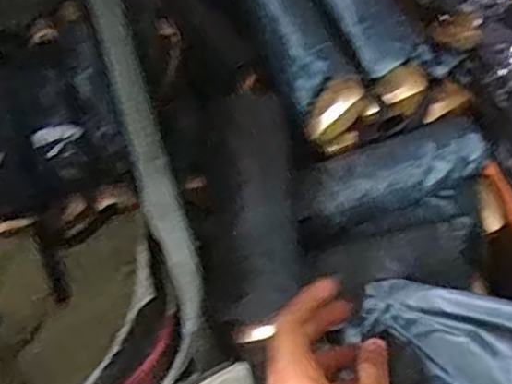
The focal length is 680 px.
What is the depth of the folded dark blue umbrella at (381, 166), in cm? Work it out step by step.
Endpoints: (300, 205), (486, 142)
Real size ≈ 13.9 cm
Size in pixels = √((486 - 300)² + (205 - 142)²) = 196 px
Depth = focal length · real size / size in pixels = 680 · 13.9 / 196 = 48.2 cm
